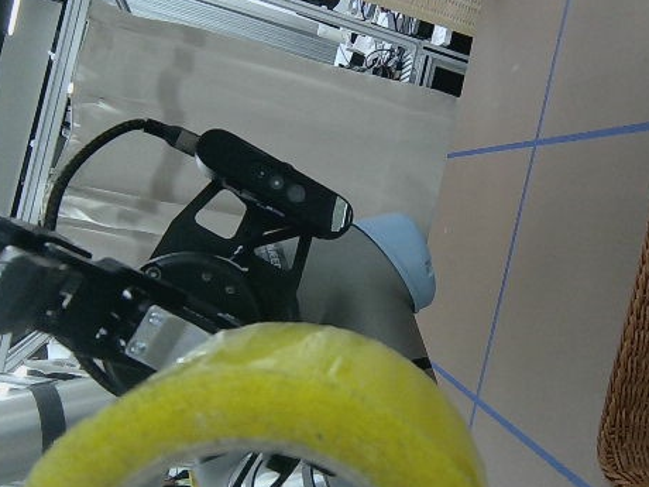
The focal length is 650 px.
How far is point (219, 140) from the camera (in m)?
0.33
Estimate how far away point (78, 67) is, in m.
1.69
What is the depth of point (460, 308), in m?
1.12
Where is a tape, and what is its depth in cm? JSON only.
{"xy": [326, 395], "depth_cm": 12.1}
